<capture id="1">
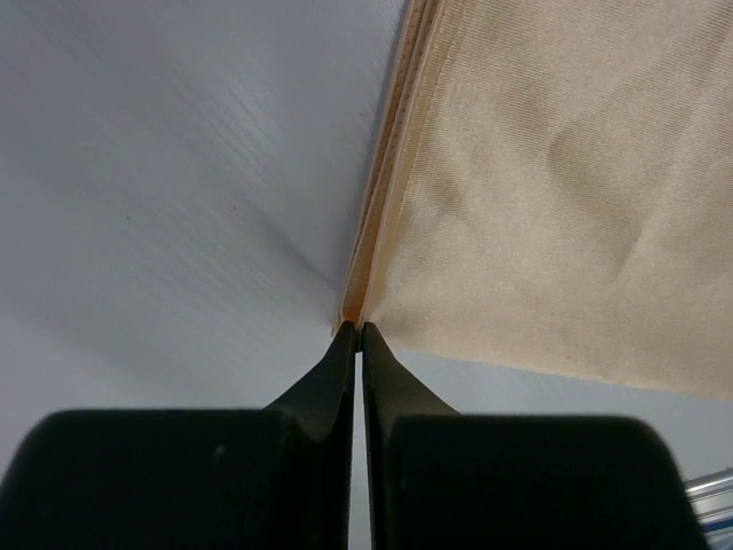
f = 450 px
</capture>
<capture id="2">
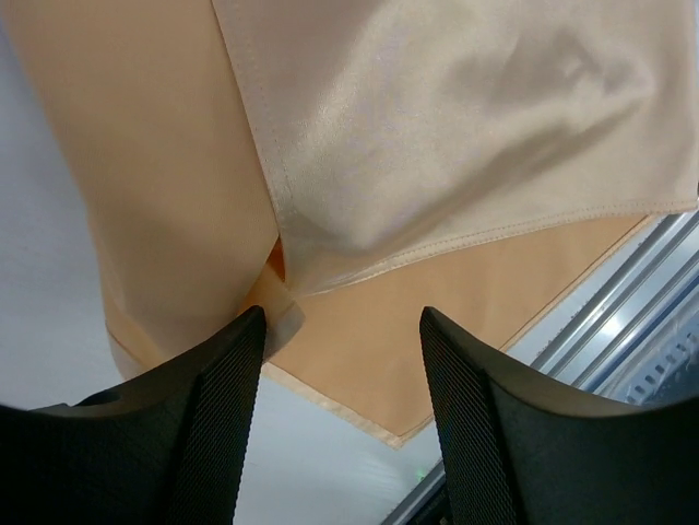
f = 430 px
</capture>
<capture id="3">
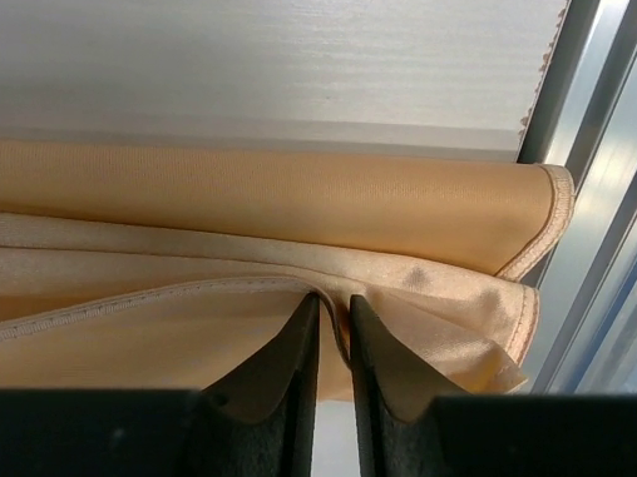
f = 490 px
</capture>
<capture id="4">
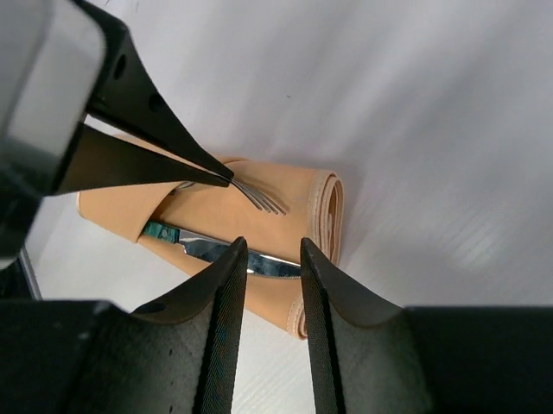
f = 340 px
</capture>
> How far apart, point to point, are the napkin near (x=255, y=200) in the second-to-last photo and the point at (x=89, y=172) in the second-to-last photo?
Approx. 4.2 cm
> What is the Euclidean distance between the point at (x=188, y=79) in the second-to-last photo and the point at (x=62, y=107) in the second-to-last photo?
Approx. 3.1 cm
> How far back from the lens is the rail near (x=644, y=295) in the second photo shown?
Approx. 28.9 cm
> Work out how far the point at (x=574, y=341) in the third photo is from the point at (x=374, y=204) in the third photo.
Approx. 13.0 cm
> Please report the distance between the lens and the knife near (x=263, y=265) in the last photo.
Approx. 20.4 cm
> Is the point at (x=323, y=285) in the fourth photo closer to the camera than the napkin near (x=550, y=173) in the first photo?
Yes
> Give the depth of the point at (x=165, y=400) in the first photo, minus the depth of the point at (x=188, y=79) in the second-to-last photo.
6.4 cm
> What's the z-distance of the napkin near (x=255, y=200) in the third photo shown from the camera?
Approx. 13.5 cm
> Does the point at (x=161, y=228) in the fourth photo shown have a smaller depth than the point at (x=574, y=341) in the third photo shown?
No
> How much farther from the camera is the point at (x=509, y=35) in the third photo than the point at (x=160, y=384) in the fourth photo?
8.1 cm
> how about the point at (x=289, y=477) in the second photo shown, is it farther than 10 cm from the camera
Yes
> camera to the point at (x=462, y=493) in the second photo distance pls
Approx. 9.8 cm
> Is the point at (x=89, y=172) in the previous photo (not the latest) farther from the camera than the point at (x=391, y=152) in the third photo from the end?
No
